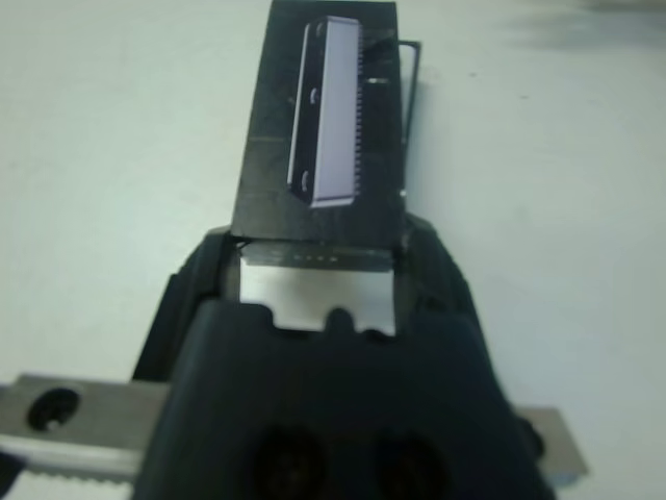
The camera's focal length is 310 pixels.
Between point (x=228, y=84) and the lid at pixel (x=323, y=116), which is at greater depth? point (x=228, y=84)
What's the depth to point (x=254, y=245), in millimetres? approx. 93 millimetres
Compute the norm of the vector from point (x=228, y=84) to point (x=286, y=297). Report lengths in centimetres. approx. 14.5 centimetres
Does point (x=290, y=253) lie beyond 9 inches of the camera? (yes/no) no
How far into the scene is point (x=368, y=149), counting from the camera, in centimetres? approx. 9.8 centimetres
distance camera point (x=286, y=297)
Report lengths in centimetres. approx. 13.2 centimetres
